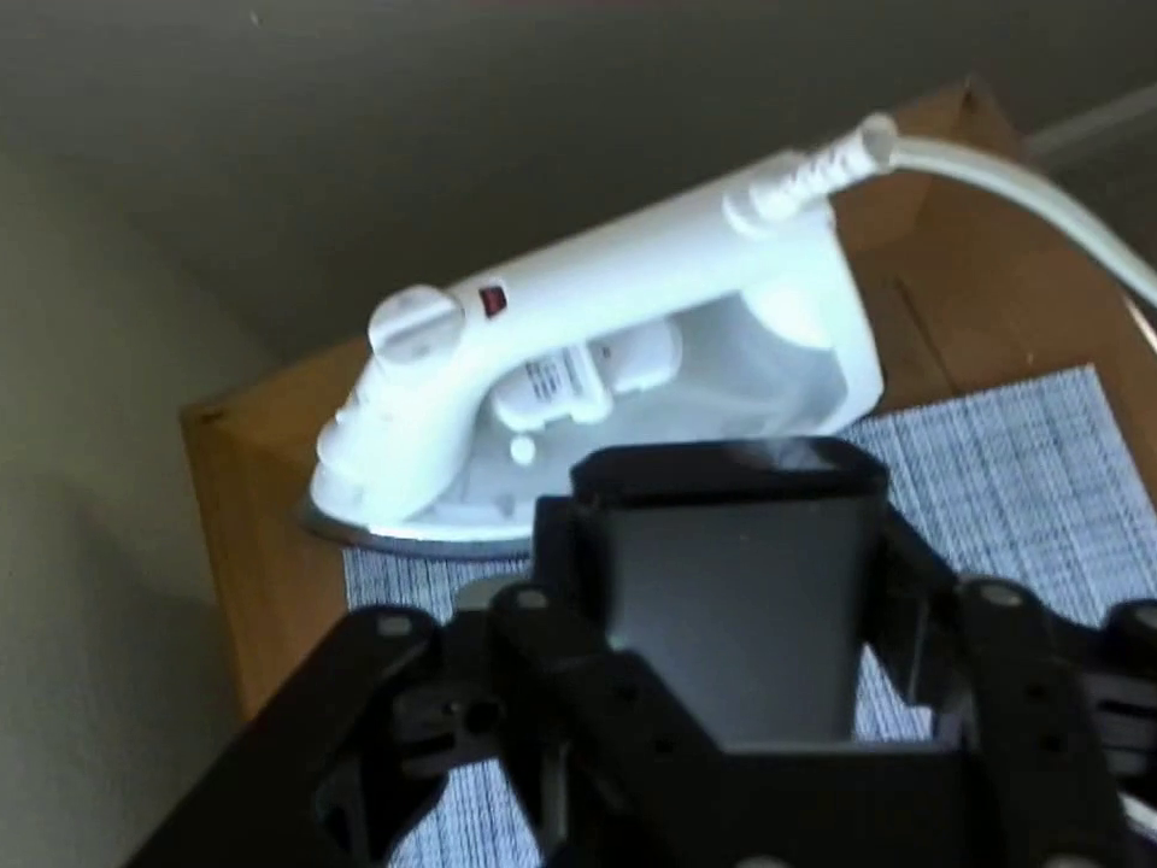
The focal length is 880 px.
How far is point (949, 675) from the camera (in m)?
0.122
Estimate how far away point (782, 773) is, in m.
0.091
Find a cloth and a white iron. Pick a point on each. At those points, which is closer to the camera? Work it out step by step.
Cloth: pixel (1015, 484), depth ≈ 35.7 cm
White iron: pixel (495, 351), depth ≈ 29.0 cm
Comparison: 29.0 < 35.7
Closer to the camera: white iron
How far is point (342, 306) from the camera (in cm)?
84.4
